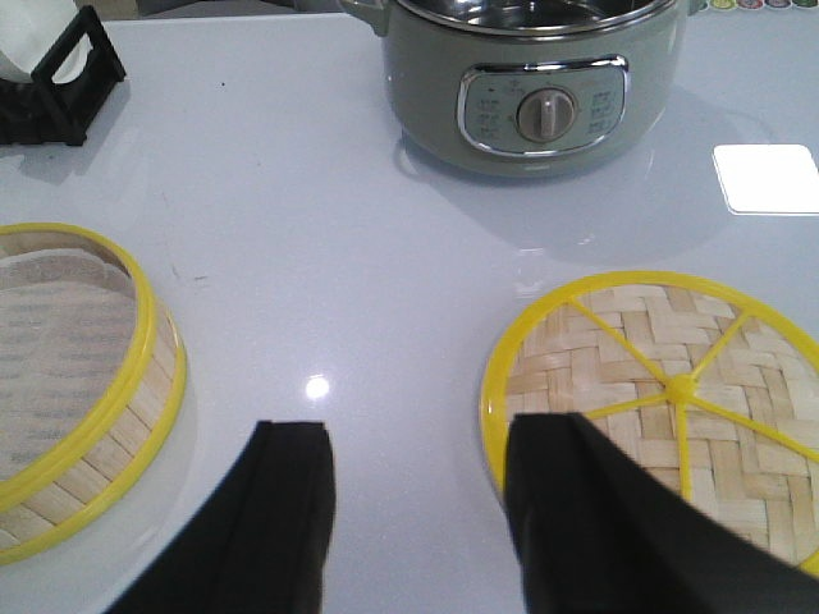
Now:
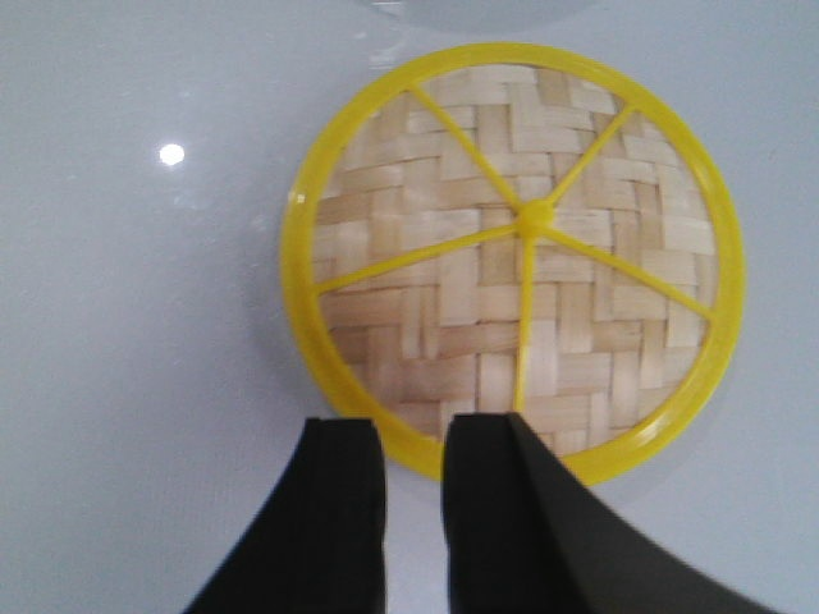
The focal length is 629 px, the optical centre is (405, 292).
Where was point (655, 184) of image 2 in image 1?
[779, 369]
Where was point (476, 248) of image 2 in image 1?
[636, 411]
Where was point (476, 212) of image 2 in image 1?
[632, 385]
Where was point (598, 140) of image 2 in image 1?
[723, 336]
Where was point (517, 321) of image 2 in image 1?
[678, 468]
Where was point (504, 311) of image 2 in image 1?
[666, 460]
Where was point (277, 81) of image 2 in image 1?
[467, 301]
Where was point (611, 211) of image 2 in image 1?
[744, 387]
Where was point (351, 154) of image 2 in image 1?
[528, 346]
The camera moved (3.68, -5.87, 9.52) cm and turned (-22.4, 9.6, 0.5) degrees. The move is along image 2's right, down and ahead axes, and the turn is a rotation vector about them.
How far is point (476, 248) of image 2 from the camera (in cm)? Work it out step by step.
Same point in image 1: (636, 411)
Lens distortion: small
Without the rotation = (636, 411) rotated by (22.4, -9.6, -0.5) degrees = (522, 160)
Shift in y = 160 − 248 = -88 px
Pixels from centre = 160 − 292 = -132 px
Depth = (focal length × move down − pixels from centre × move ahead) ÷ shift = (629 × (-5.87) − (-132) × 9.52) ÷ (-88) = (-3692.23 − (-1256.64)) ÷ (-88) = -2435.59 ÷ (-88) = 27.7 cm
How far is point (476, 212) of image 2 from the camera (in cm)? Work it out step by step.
Same point in image 1: (632, 385)
Lens distortion: small
Without the rotation = (632, 385) rotated by (22.4, -9.6, -0.5) degrees = (520, 135)
Shift in y = 135 − 212 = -77 px
Pixels from centre = 135 − 292 = -157 px
Depth = (focal length × move down − pixels from centre × move ahead) ÷ shift = (629 × (-5.87) − (-157) × 9.52) ÷ (-77) = (-3692.23 − (-1494.64)) ÷ (-77) = -2197.59 ÷ (-77) = 28.5 cm
